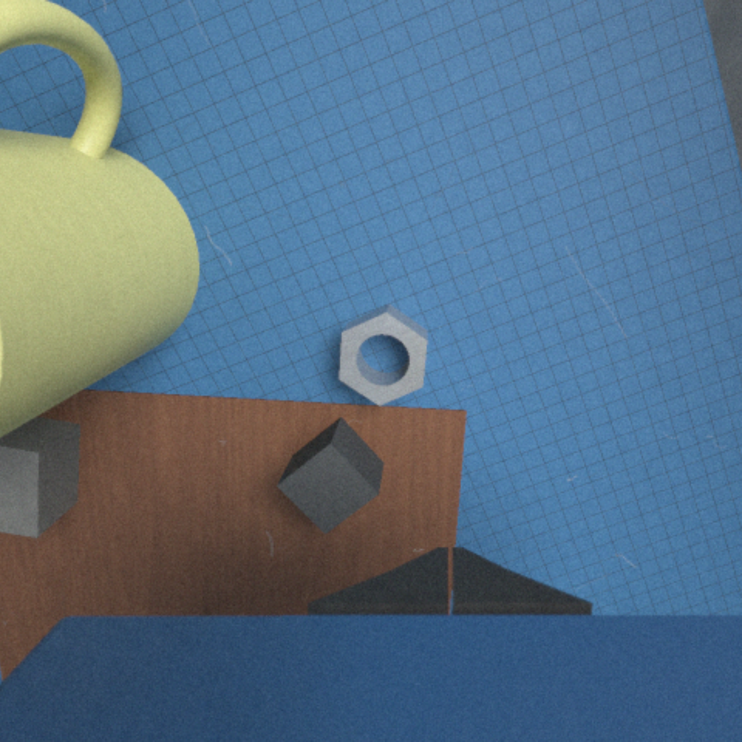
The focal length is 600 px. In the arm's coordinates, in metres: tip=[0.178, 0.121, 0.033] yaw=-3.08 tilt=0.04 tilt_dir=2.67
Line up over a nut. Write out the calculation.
Nut: pixel (371, 377)
Going straight down, the gripper lands at: (443, 440)
Gap right in the picture ≈ -0.028 m
Gap up in the picture ≈ 0.031 m
Picture right, in the arm's axes = (cos(yaw), sin(yaw)) = (cos(-3.08), sin(-3.08)) = (-0.998, -0.062)
Picture up, in the arm's axes = (-sin(yaw), cos(yaw)) = (0.062, -0.998)
Move = gap right × picture right + gap up × picture up = -0.028 × (-0.998, -0.062) + 0.031 × (0.062, -0.998) = (0.030, -0.029) m
Target = tip + move = (0.178, 0.121) + (0.030, -0.029) = (0.208, 0.092) m
Length of the move = √(0.030² + (-0.029)²) = 0.042 m
Lined up before the move (within 0.02 m)? 0.042 ≥ 0.02, so no
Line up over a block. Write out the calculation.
Block: pixel (333, 476)
Going straight down, the gripper lands at: (443, 440)
Gap right in the picture ≈ -0.042 m
Gap up in the picture ≈ -0.002 m
Picture right, in the arm's axes = (cos(yaw), sin(yaw)) = (cos(-3.08), sin(-3.08)) = (-0.998, -0.062)
Picture up, in the arm's axes = (-sin(yaw), cos(yaw)) = (0.062, -0.998)
Move = gap right × picture right + gap up × picture up = -0.042 × (-0.998, -0.062) + (-0.002) × (0.062, -0.998) = (0.042, 0.005) m
Target = tip + move = (0.178, 0.121) + (0.042, 0.005) = (0.220, 0.126) m
Length of the move = √(0.042² + 0.005²) = 0.042 m
Lined up before the move (within 0.02 m)? 0.042 ≥ 0.02, so no
